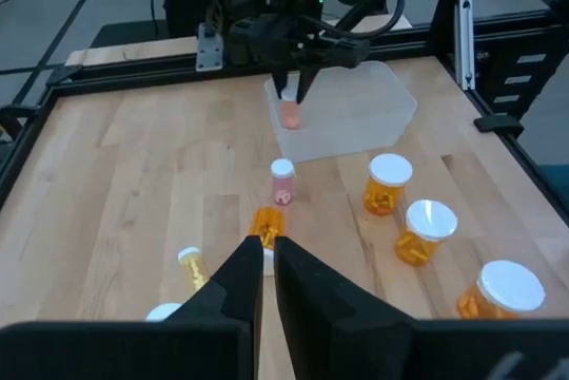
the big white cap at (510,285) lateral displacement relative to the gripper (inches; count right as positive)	+8.5
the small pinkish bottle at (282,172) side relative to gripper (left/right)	right
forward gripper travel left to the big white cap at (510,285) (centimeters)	14.3
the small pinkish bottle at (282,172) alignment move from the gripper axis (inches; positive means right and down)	+1.6, +2.3
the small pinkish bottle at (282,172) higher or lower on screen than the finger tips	higher
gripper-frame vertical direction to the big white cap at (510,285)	down
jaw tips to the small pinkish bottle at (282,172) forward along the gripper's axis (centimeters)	28.5
